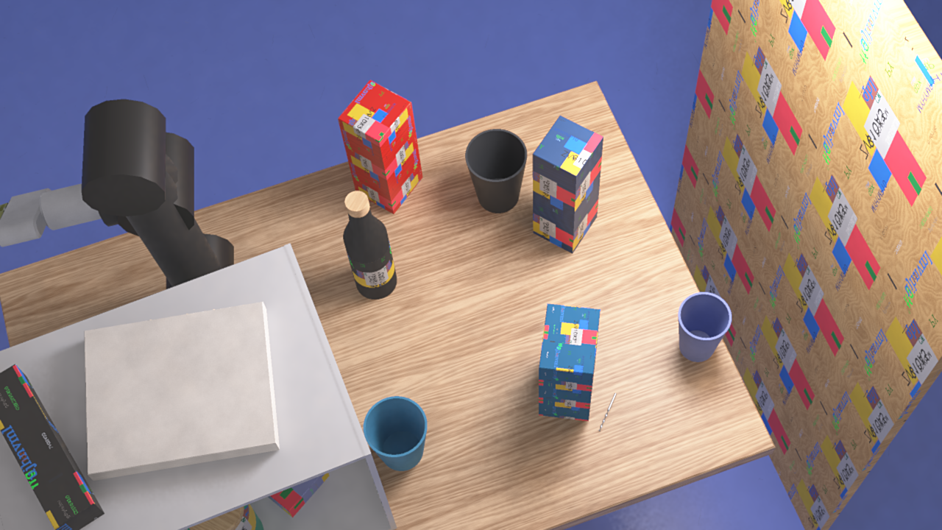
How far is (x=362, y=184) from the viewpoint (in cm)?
190.9

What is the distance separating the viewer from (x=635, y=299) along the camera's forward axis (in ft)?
6.072

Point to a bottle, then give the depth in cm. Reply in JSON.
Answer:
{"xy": [368, 249], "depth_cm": 174.1}

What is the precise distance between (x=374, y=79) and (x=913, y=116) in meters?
1.595

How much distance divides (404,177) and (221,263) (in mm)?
303

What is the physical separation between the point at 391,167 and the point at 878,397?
758mm

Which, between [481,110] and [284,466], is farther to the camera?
[481,110]

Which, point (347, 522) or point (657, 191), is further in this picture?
point (657, 191)

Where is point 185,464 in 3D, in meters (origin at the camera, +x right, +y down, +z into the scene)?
(-0.316, 0.221, 1.449)

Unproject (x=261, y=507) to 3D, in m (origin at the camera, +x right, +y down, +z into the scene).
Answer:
(-0.277, 0.321, 1.730)

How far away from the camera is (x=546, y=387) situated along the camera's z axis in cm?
168.3

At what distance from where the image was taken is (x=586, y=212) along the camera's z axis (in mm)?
1842

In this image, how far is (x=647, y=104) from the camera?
9.242 ft

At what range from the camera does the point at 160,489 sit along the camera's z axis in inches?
56.77

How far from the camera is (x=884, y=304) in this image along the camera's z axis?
67.55 inches

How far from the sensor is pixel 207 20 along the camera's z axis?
9.762ft

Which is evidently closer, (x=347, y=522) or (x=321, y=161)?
(x=347, y=522)

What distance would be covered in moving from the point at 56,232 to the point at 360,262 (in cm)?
121.1
